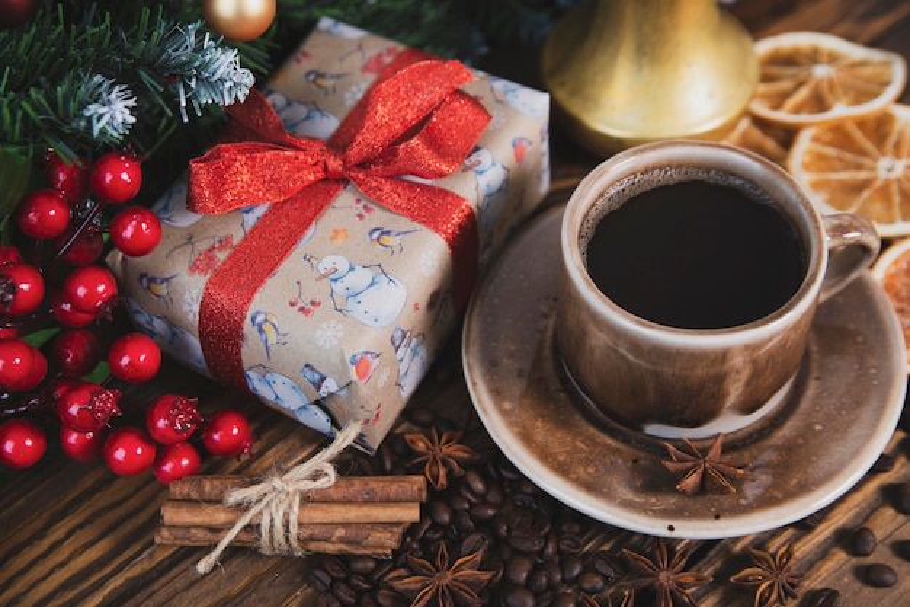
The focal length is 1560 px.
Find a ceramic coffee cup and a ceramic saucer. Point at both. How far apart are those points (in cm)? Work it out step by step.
Ceramic coffee cup: at (695, 284), depth: about 49.2 cm
Ceramic saucer: at (633, 465), depth: about 49.0 cm
Difference in the image plane: about 6.0 cm
Depth difference = 49.2 - 49.0 = 0.2 cm
Total distance = sqrt(difference in the image plane^2 + depth difference^2) = sqrt(6.0^2 + 0.2^2) = 6.0 cm
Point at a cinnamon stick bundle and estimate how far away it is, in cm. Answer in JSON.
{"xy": [317, 516], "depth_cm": 49.5}
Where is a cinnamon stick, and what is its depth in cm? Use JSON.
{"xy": [304, 517], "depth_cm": 49.4}
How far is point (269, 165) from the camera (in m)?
0.513
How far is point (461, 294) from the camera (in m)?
0.533
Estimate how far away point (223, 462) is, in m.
0.525
